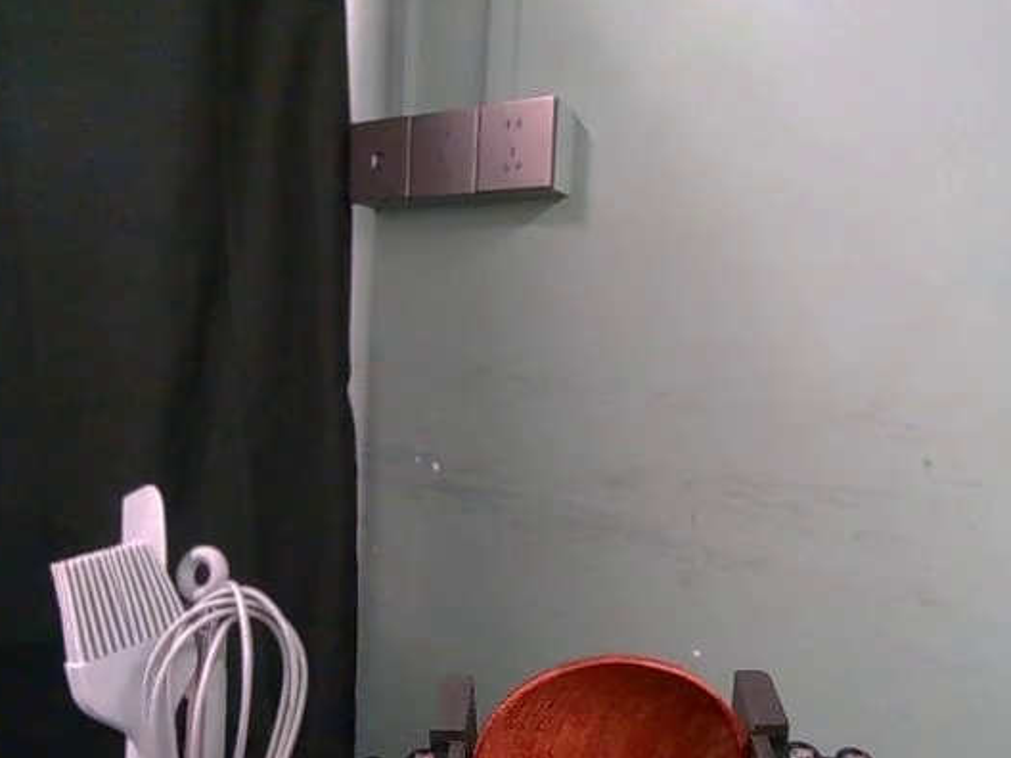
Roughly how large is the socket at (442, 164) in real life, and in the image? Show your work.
True size ≈ 8.6 cm
Opposite edges: (441, 197), (445, 111)
Size in pixels = √((445 - 441)² + (197 - 111)²) = 86 px
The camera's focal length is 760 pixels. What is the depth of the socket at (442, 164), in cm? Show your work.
Depth = focal length × true size / size in pixels = 760 × 8.6 / 86 = 76.0 cm
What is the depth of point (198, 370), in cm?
80.2
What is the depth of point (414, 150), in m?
0.80
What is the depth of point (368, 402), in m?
0.90
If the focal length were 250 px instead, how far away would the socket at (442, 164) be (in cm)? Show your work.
Depth = focal length × true size / size in pixels = 250 × 8.6 / 86 = 25.0 cm
